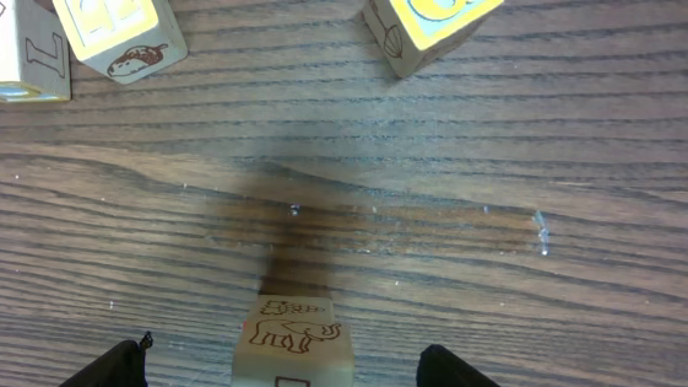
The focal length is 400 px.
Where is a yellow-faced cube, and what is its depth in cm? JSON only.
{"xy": [420, 28], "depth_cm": 11.9}
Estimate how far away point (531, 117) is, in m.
0.15
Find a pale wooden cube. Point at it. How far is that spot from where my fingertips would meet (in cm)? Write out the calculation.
Where the fingertips would meet: pixel (291, 365), depth ≈ 9.5 cm
Pale wooden cube: pixel (293, 361), depth ≈ 9.5 cm
Ahead = object depth - fingertip depth = 9.5 - 9.5 = 0.0 cm
Right of the fingertips ≈ 0.1 cm
Down from the fingertips ≈ -0.1 cm
Straight-line distance = sqrt(ahead^2 + right^2 + down^2) = sqrt(0.0^2 + 0.1^2 + (-0.1)^2) = 0.1 cm
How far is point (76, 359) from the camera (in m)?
0.17
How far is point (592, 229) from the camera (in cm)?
14.9
